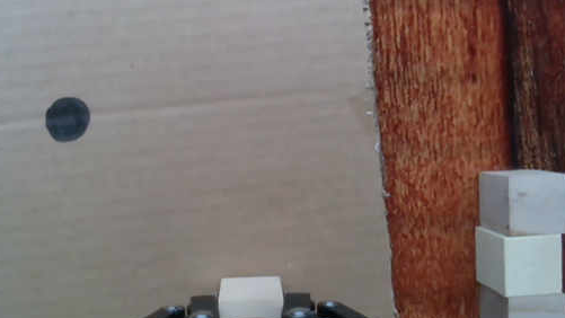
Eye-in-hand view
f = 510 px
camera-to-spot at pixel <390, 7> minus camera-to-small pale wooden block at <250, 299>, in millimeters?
44
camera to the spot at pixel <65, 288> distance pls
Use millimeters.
253
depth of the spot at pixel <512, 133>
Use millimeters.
284
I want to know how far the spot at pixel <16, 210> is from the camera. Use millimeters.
249
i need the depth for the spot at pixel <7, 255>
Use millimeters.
250
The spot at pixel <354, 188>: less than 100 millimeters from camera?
No
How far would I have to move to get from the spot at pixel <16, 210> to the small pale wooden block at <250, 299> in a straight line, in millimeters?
126
